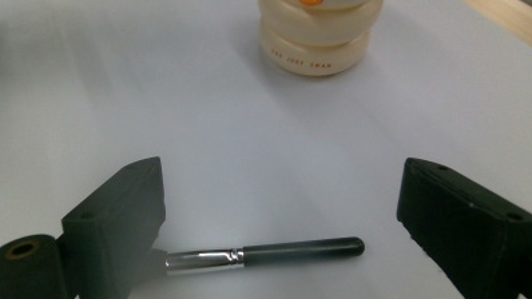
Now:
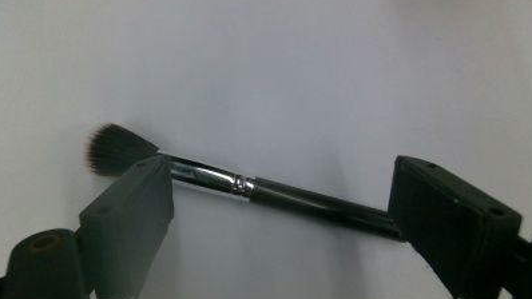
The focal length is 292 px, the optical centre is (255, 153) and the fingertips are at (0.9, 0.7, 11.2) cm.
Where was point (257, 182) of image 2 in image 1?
[245, 249]
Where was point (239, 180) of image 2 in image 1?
[232, 253]
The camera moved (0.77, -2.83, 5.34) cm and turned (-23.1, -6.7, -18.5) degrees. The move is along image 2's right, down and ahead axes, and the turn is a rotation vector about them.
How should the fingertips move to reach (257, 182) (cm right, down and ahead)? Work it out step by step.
In image 1: (245, 249)
Lens distortion: small
Corrected for the turn = (245, 249) rotated by (23.1, 6.7, 18.5) degrees = (269, 127)
Shift in y = 127 - 182 = -55 px
Pixels from centre = 127 - 153 = -26 px
Depth = (focal length · move down - pixels from centre · move ahead) / shift = (292 · (-2.83) - (-26) · 5.34) / (-55) = (-826.36 - (-138.84)) / (-55) = -687.52 / (-55) = 12.5 cm
Right of the camera = (x - centre x) · depth / focal length = (257 - 255) · 12.5 / 292 = 0.1 cm
Down from the camera = (y - centre y) · depth / focal length = (182 - 153) · 12.5 / 292 = 1.2 cm
Offset = (right, down, depth) - fingertips = (0.1, 1.2, 12.5) - (0.9, 0.7, 11.2) = (-0.8, 0.5, 1.3) cm
If I closed now, would that point be between the fingertips? maybe
